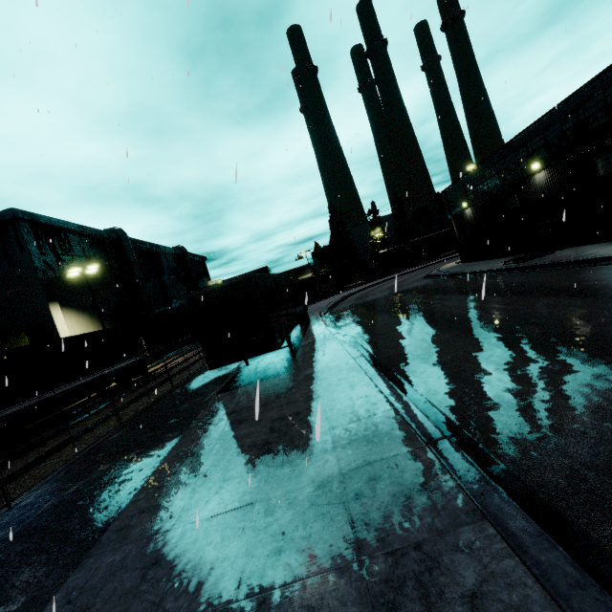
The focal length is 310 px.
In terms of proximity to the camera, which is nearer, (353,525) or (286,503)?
(353,525)

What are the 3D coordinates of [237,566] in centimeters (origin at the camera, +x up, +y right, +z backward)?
(-280, -73, -329)

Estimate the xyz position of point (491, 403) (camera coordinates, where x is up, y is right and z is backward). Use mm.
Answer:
(-1685, 3212, -5312)

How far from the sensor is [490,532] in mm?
2775

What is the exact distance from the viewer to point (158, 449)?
8.59 m

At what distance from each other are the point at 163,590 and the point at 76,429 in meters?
12.3

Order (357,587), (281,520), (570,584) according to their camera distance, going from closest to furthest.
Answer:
1. (570,584)
2. (357,587)
3. (281,520)

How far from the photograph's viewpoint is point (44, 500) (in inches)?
276

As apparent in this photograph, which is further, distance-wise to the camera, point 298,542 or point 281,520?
point 281,520

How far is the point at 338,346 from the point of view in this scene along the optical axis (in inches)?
483

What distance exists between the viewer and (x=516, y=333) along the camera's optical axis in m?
8.20

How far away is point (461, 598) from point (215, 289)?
32.0ft

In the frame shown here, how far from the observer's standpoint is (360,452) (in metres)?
4.63

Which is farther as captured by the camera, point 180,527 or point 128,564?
point 180,527

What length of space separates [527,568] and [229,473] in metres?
4.24

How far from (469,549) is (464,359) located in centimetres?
559

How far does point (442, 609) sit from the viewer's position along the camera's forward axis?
90.7 inches

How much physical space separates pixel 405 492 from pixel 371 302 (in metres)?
23.2

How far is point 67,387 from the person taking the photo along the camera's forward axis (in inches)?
611

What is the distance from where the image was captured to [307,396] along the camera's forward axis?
7766 millimetres

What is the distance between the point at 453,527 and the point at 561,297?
1026 centimetres

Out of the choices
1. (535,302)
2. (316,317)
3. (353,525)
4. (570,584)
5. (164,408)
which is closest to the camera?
(570,584)

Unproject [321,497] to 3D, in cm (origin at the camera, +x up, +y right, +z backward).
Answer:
(-246, 20, -393)
